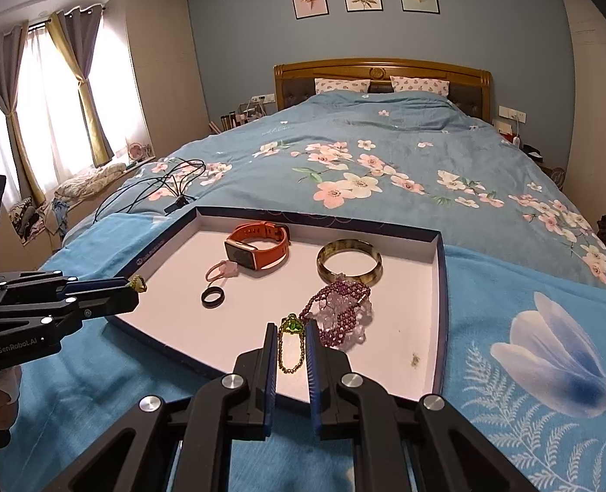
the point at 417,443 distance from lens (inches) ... 2.1
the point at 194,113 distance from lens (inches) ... 96.8
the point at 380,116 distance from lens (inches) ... 52.7
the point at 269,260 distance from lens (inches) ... 10.2
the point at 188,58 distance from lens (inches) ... 84.2
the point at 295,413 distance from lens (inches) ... 5.6
